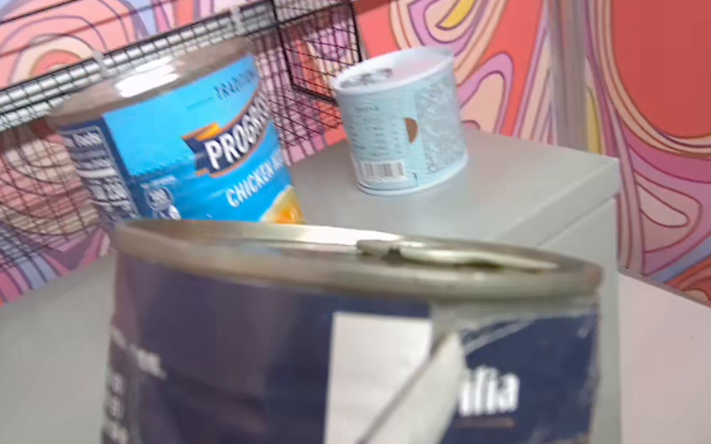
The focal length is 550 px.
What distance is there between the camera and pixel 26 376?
10.54 inches

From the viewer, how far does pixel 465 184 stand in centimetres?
32.8

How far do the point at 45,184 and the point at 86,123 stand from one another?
14.77 inches

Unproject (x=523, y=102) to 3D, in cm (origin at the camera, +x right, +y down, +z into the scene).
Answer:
(23.8, -15.7, 80.9)

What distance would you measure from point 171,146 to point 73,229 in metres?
0.399

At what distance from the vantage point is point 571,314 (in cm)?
6.2

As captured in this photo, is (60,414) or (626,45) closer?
(60,414)

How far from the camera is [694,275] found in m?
0.787

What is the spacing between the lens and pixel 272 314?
0.055 m

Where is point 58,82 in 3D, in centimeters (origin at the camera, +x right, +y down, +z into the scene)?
(-25.8, -11.2, 47.0)

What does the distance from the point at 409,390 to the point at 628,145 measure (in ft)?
2.733

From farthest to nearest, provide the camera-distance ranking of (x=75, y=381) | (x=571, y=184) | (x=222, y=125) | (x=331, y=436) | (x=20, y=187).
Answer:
1. (x=20, y=187)
2. (x=571, y=184)
3. (x=75, y=381)
4. (x=222, y=125)
5. (x=331, y=436)

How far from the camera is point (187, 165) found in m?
0.214

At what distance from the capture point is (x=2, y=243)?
1.688ft

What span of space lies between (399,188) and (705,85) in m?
0.521

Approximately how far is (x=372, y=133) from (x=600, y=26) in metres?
0.562

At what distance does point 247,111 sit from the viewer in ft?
0.749

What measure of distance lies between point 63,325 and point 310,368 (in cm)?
30.0

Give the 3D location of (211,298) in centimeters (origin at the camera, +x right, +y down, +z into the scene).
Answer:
(-1.5, 0.8, 5.7)

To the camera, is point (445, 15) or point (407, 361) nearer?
point (407, 361)

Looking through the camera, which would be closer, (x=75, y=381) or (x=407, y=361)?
(x=407, y=361)

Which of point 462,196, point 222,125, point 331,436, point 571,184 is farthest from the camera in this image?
point 462,196

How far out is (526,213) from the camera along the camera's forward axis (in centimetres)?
28.4
